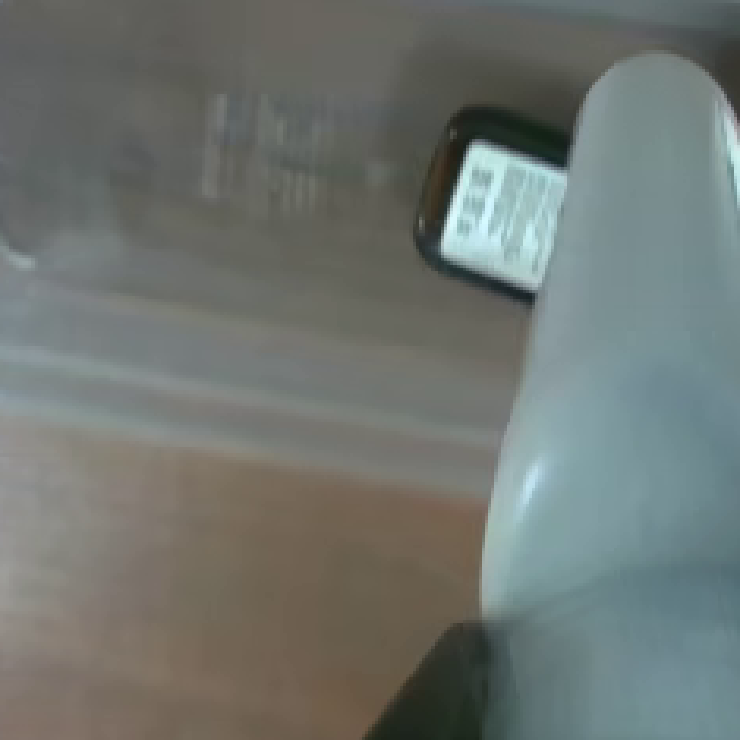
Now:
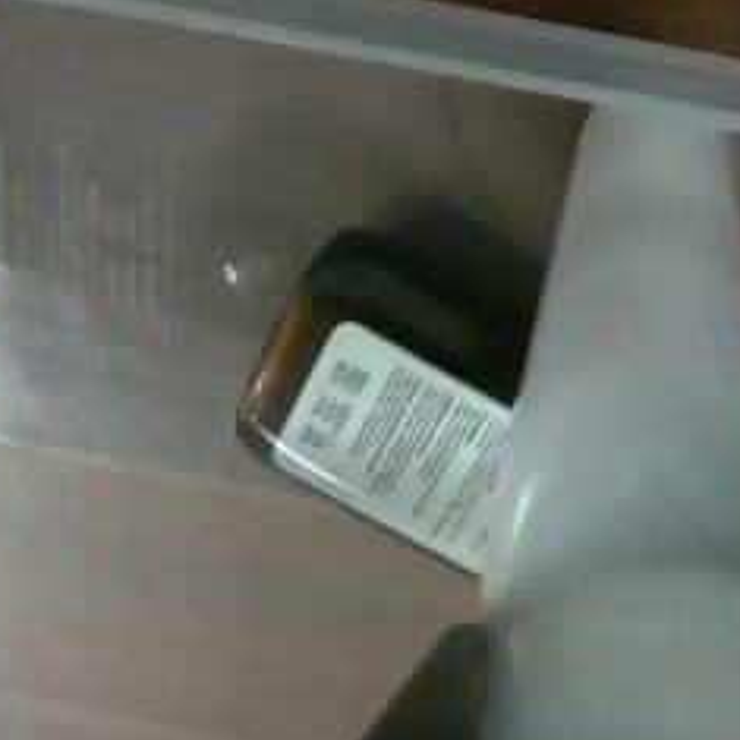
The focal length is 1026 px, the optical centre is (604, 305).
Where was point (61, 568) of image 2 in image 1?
[232, 408]
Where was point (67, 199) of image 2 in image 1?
[264, 132]
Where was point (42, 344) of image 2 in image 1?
[236, 235]
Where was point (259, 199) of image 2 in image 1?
[389, 124]
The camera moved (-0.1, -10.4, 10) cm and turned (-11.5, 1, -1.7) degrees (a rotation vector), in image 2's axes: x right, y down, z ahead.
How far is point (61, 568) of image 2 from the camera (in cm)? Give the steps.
Match in image 1: (232, 408)
Lens distortion: small
Corrected for the turn = (232, 408) rotated by (11.5, -1, 1.7) degrees = (211, 190)
Disparity in y = 190 - 568 = -378 px
Pixels from centre = 190 - 305 = -115 px
Depth = (focal length * move down - pixels from centre * move ahead) / disparity = (1026 * (-10.4) - (-115) * 10) / (-378) = (-10670.4 - (-1150)) / (-378) = -9520.4 / (-378) = 25.2 cm
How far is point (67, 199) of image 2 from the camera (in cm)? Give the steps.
Match in image 1: (264, 132)
Lens distortion: small
Corrected for the turn = (264, 132) rotated by (11.5, -1, 1.7) degrees = (232, -103)
Disparity in y = -103 - 199 = -302 px
Pixels from centre = -103 - 305 = -408 px
Depth = (focal length * move down - pixels from centre * move ahead) / disparity = (1026 * (-10.4) - (-408) * 10) / (-302) = (-10670.4 - (-4080)) / (-302) = -6590.4 / (-302) = 21.8 cm
